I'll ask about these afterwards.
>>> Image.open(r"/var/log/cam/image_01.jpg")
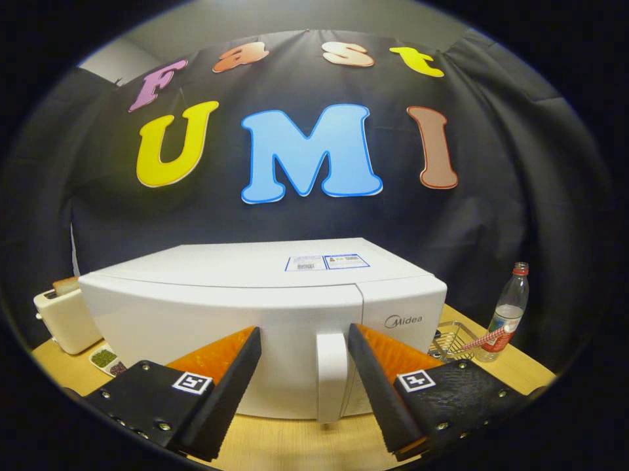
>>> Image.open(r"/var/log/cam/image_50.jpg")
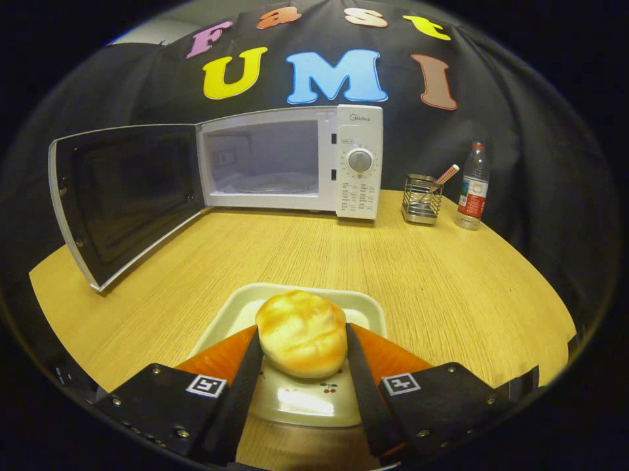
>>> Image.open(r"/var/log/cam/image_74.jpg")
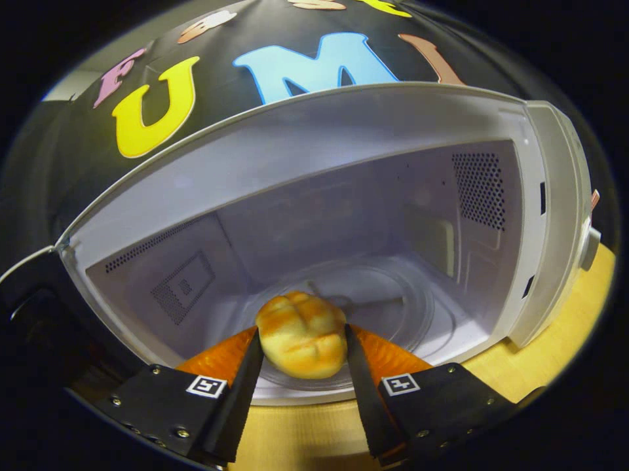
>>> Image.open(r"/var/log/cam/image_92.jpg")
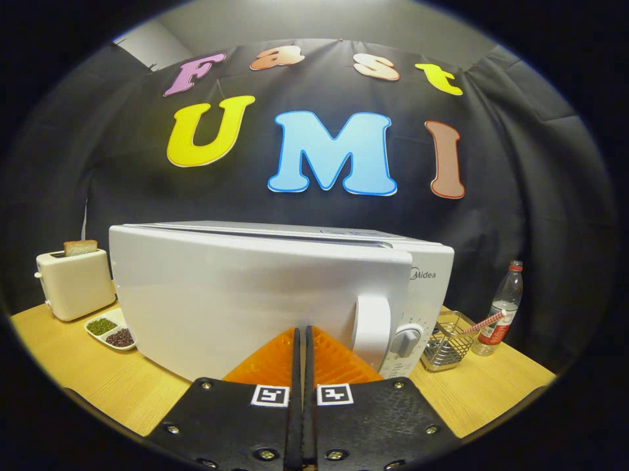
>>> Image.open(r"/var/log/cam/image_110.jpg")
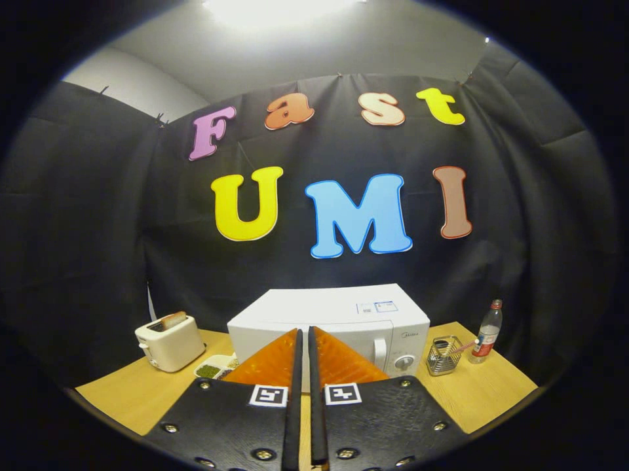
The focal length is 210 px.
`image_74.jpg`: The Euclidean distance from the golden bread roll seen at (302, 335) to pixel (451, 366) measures 8.9 cm.
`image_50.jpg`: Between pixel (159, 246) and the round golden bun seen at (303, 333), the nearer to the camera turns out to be the round golden bun seen at (303, 333).
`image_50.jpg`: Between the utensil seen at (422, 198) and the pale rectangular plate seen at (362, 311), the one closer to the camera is the pale rectangular plate.
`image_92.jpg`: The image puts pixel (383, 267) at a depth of 12.7 cm.
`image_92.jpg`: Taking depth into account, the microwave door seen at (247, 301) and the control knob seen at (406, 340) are 15.4 cm apart.
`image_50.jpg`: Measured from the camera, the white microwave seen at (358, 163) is 33.2 cm away.
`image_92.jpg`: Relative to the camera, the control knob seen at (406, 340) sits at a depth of 16.9 cm.
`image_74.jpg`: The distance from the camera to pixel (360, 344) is 11.1 cm.
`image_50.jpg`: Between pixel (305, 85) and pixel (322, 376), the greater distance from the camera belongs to pixel (305, 85).
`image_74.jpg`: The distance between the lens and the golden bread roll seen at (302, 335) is 11.8 cm.
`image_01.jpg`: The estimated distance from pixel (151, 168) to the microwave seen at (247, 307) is 61.5 cm.
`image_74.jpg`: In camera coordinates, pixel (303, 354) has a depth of 11.0 cm.
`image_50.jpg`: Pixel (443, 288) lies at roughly 23.7 cm from the camera.
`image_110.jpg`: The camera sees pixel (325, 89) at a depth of 74.4 cm.
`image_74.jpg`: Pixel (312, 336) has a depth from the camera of 11.8 cm.
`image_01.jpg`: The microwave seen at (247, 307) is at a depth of 13.0 cm.
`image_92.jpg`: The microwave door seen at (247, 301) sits 13.3 cm from the camera.
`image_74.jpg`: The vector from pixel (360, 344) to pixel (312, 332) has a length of 3.1 cm.
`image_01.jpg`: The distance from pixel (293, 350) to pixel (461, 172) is 65.3 cm.
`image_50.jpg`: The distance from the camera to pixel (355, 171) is 34.2 cm.
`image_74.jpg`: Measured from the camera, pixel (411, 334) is 16.7 cm away.
